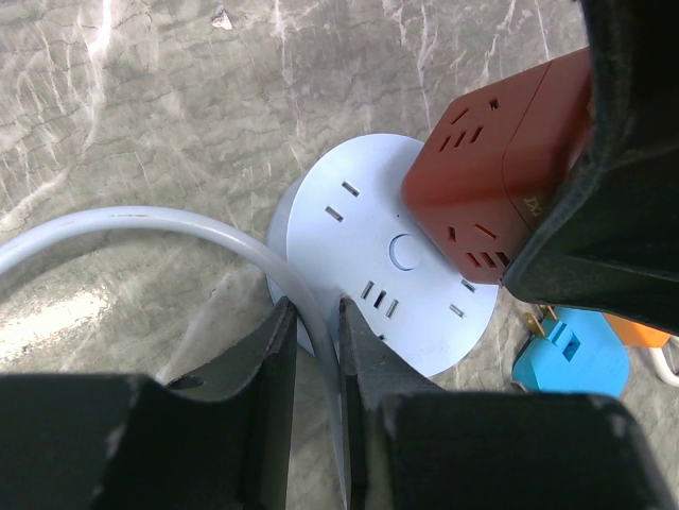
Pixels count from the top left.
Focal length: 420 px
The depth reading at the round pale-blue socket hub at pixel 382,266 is 0.162 meters.
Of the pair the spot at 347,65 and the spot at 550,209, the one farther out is the spot at 347,65.
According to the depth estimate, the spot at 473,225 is 0.133 meters from the camera.
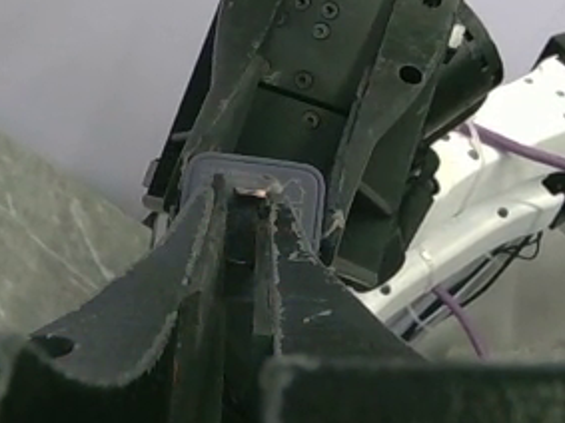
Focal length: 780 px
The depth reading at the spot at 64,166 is 0.780 meters.
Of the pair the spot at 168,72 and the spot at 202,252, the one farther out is the spot at 168,72.
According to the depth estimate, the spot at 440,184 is 0.424 meters from the camera.
